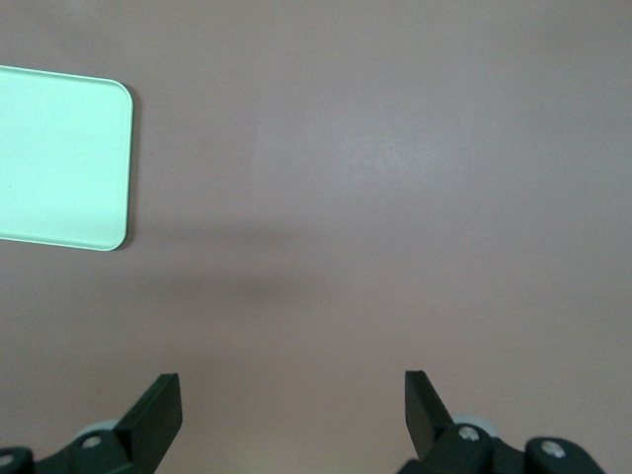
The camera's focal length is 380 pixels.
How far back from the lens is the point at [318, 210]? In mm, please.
613 millimeters

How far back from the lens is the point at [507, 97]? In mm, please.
588 millimeters

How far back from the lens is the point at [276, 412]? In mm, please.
659 millimeters

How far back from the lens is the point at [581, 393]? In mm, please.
654 millimeters

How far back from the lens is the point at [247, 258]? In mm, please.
623 millimeters

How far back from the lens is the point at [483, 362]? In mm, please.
647 millimeters

